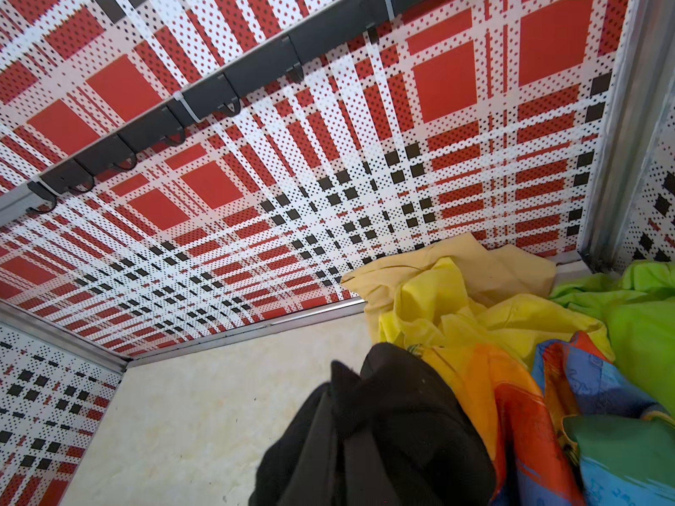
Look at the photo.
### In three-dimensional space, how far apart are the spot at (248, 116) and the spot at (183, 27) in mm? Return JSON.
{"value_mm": 103}

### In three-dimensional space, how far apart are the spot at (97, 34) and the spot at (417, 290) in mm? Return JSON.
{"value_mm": 502}

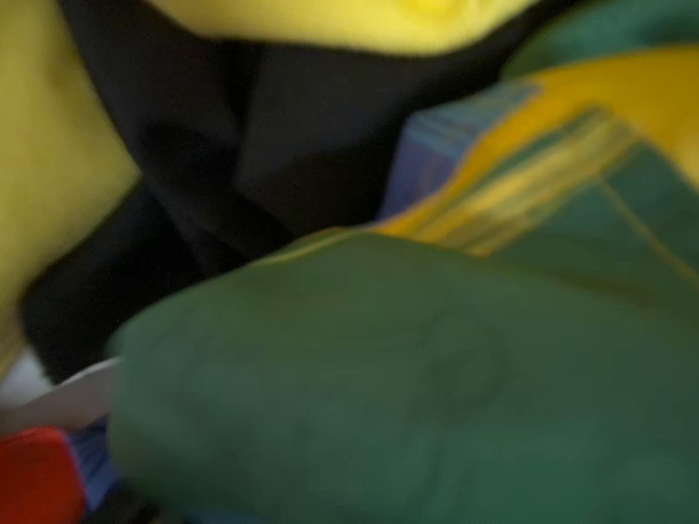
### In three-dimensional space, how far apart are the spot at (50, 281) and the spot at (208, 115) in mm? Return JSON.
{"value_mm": 60}

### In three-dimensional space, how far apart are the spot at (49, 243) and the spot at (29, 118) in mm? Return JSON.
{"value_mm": 28}

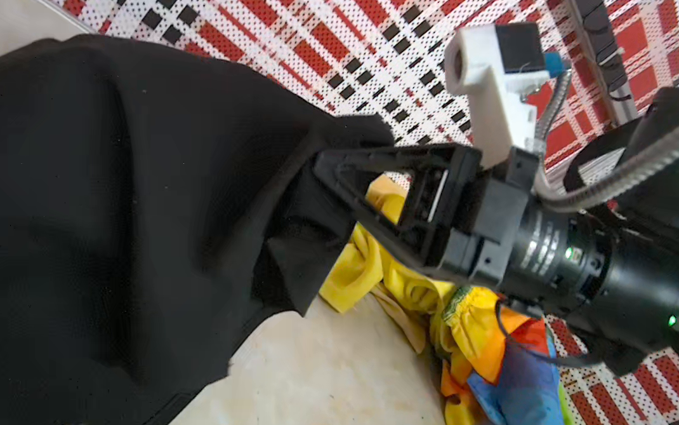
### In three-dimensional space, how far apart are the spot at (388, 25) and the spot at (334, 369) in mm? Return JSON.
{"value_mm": 436}

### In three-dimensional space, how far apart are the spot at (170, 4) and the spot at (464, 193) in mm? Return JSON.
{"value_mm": 451}

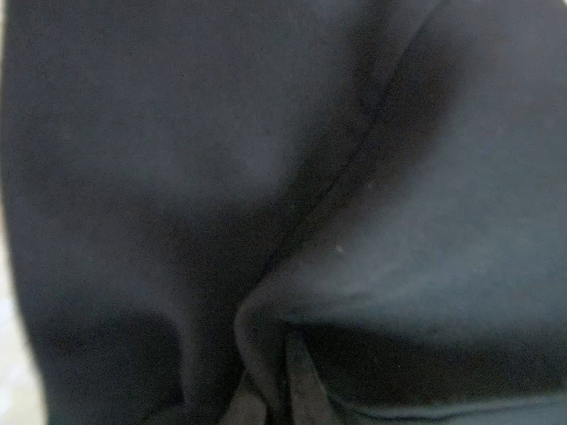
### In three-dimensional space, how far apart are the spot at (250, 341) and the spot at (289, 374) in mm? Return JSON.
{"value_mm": 25}

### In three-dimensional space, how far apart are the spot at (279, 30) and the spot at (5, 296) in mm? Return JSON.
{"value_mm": 150}

